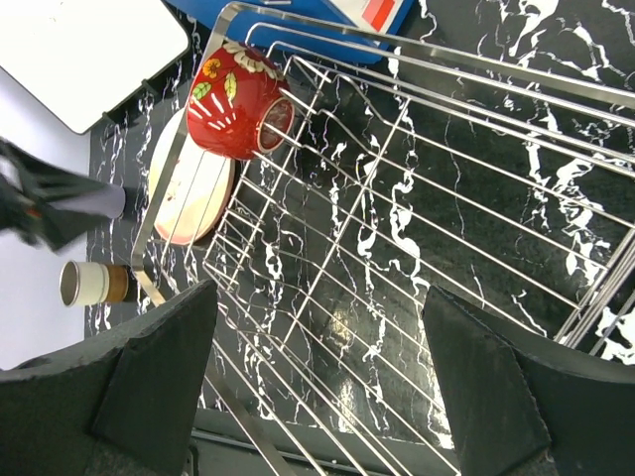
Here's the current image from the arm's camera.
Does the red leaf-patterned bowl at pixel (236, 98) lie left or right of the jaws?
Left
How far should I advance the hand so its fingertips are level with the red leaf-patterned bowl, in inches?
9.3 inches
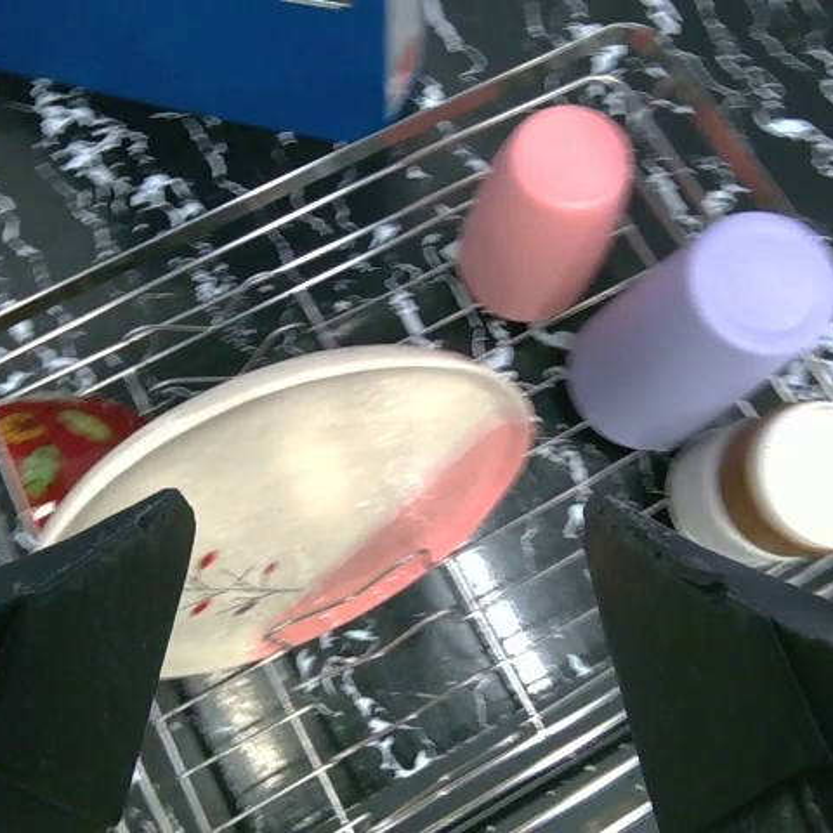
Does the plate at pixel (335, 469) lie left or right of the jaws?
Left
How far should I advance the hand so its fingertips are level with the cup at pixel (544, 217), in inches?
7.0 inches
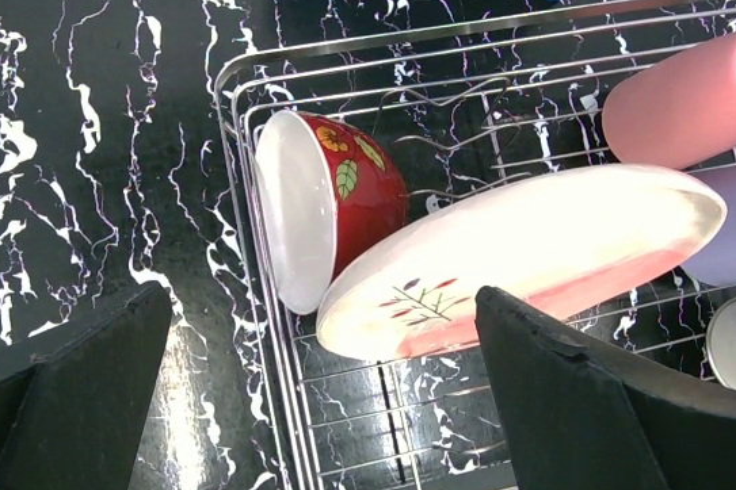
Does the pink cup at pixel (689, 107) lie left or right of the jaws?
Right
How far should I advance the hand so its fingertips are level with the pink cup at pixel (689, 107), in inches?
7.2 inches
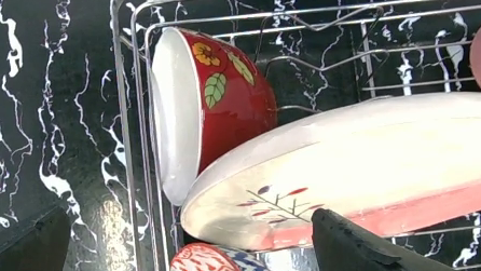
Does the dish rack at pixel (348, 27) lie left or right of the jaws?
Right
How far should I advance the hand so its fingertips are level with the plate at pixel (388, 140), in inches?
1.3 inches
